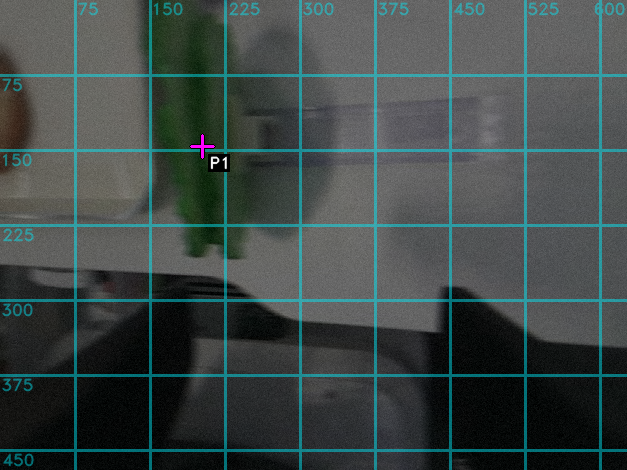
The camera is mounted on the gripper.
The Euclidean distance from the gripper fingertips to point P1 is 9.7cm.
